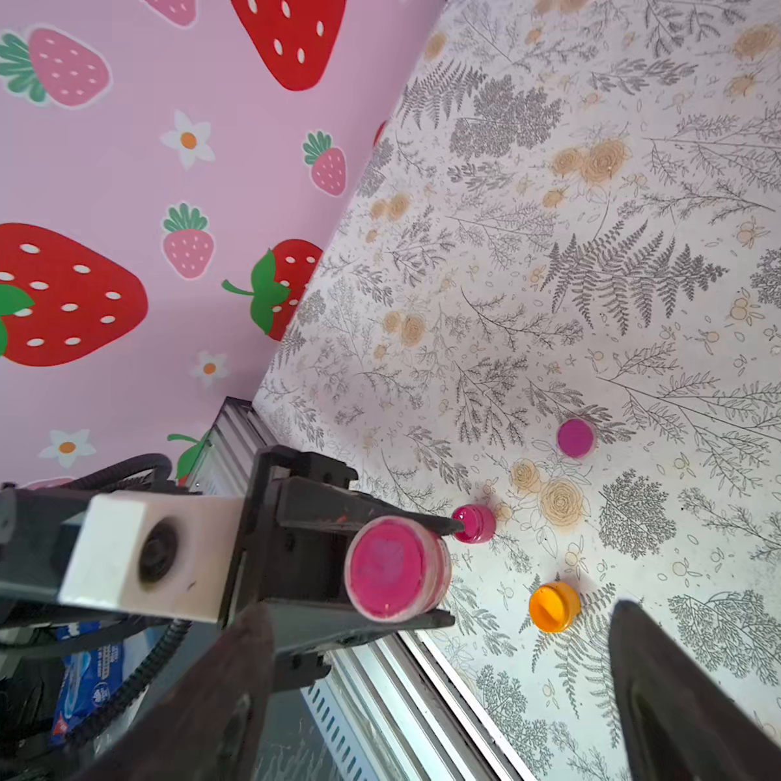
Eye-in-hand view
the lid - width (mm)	27
